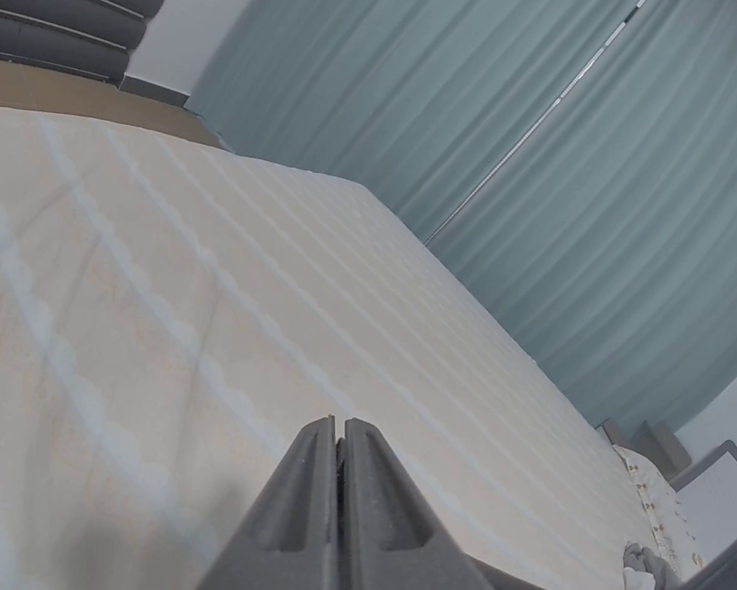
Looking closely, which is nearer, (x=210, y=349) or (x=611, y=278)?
(x=210, y=349)

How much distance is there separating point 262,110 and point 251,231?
148.9 centimetres

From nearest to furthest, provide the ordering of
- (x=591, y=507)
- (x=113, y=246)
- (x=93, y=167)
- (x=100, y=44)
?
1. (x=113, y=246)
2. (x=93, y=167)
3. (x=591, y=507)
4. (x=100, y=44)

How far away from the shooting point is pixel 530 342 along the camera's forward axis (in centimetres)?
138.4

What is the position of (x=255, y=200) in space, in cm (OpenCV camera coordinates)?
(-15.6, -12.9, 41.1)

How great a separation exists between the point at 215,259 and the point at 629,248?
155.9cm

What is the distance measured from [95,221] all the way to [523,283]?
4.751 ft

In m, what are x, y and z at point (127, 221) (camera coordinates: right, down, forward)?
(-0.194, -0.056, 0.211)

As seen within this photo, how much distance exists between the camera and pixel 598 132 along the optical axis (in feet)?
3.52

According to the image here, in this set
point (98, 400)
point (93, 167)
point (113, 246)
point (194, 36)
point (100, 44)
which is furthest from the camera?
point (194, 36)

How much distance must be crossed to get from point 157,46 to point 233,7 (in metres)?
0.48

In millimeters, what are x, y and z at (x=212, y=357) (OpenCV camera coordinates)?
(-103, 43, 197)

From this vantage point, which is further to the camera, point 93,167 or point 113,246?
point 93,167

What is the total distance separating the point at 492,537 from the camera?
10.19 inches

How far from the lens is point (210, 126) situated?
1570 mm

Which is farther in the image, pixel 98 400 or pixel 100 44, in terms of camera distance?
pixel 100 44

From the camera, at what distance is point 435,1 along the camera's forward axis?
42.72 inches

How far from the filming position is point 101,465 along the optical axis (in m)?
0.11

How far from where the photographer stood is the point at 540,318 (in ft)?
4.42

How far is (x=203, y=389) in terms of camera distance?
176 mm

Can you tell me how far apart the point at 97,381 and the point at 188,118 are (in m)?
1.92

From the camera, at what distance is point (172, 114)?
1357 millimetres

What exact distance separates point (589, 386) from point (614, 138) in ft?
3.66
